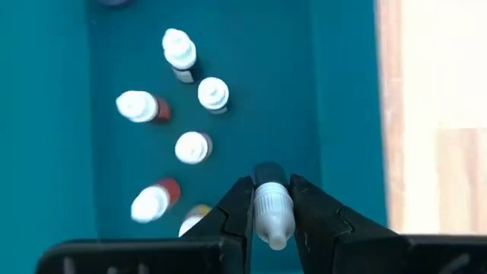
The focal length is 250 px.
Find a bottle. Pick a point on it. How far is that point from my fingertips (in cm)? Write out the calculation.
Where the fingertips would meet: at (268, 182), depth ≈ 11.0 cm
Bottle: at (214, 94), depth ≈ 14.0 cm
Ahead = object depth - fingertip depth = 14.0 - 11.0 = 3.0 cm
Right of the fingertips ≈ -2.8 cm
Down from the fingertips ≈ -4.4 cm
Total distance = √(ahead² + right² + down²) = √(3.0² + (-2.8)² + (-4.4)²) = 6.0 cm
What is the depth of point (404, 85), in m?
0.187
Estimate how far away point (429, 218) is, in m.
0.188
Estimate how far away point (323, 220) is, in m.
0.067
